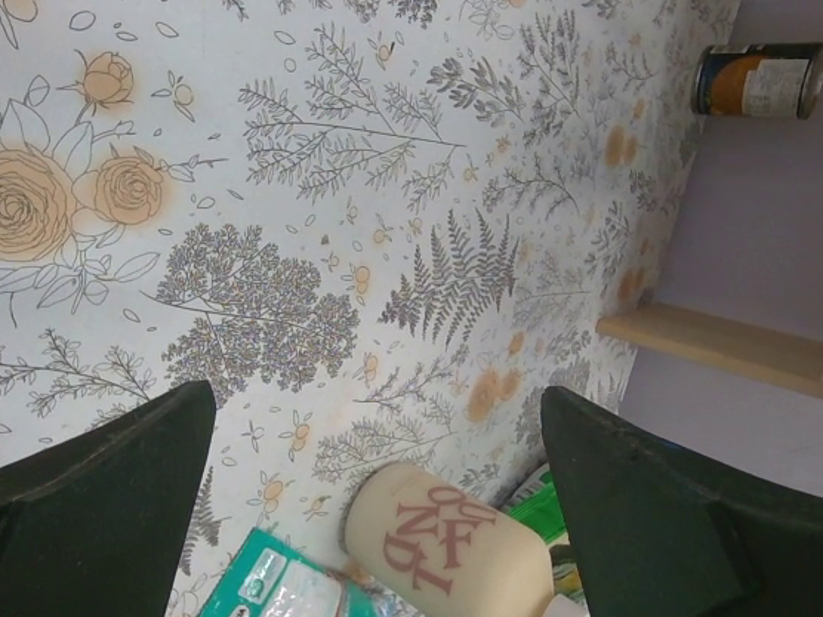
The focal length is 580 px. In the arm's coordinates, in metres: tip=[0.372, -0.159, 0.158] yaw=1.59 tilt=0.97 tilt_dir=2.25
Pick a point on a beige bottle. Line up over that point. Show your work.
Beige bottle: pixel (459, 560)
Where the gripper would land: (124, 293)
Offset right in the image ~ 0.128 m
Offset up in the image ~ -0.170 m
Image right, in the arm's axes = (cos(yaw), sin(yaw)) = (cos(1.59), sin(1.59)) = (-0.019, 1.000)
Image up, in the arm's axes = (-sin(yaw), cos(yaw)) = (-1.000, -0.019)
Move = offset right * image right + offset up * image up = 0.128 * (-0.019, 1.000) + (-0.170) * (-1.000, -0.019) = (0.168, 0.131) m
Target = tip + move = (0.372, -0.159) + (0.168, 0.131) = (0.540, -0.028) m
Distance to move = sqrt(0.168**2 + 0.131**2) = 0.213 m
Lined up before moving (within 0.02 m)? 0.213 >= 0.02, so no
